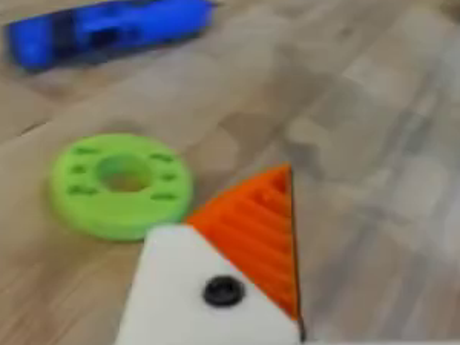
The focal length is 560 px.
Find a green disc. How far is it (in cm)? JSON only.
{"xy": [121, 175], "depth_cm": 38.7}
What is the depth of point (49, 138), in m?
0.402
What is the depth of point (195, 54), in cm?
55.3
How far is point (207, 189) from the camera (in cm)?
41.0
